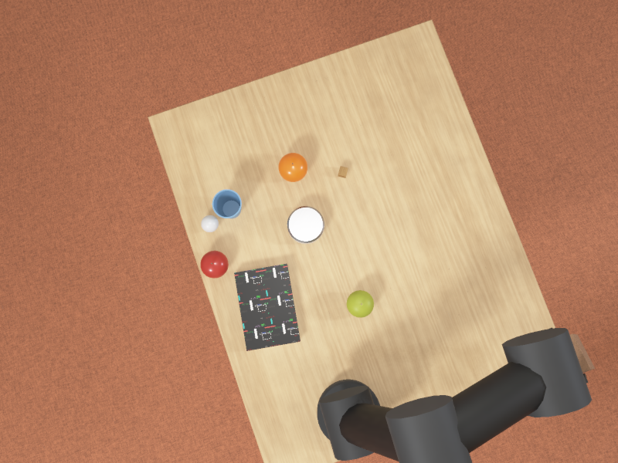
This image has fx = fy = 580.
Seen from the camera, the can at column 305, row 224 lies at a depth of 1.32 metres.
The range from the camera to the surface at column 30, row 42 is 2.31 metres.
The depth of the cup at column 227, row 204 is 1.35 metres.
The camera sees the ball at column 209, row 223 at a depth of 1.31 metres.
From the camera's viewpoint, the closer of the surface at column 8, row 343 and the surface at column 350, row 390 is the surface at column 350, row 390.
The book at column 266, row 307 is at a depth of 1.31 metres.
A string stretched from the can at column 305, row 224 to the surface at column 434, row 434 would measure 0.59 metres.
